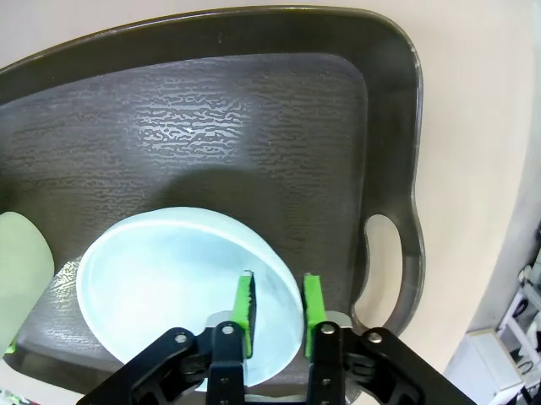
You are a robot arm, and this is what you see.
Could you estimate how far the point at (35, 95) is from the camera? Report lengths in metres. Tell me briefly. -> Roughly 0.135 m from the viewpoint.
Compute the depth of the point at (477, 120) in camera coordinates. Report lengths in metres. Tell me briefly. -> The point at (477, 120) sits about 0.150 m away.
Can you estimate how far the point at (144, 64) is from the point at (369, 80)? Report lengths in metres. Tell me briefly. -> About 0.112 m apart.
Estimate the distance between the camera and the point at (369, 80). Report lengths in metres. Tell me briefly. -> About 0.138 m.
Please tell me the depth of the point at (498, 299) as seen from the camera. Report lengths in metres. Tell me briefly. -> That's 1.438 m.
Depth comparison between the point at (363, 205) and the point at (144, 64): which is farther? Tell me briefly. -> The point at (363, 205) is further.
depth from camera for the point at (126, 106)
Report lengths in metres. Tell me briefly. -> The depth is 0.143 m.
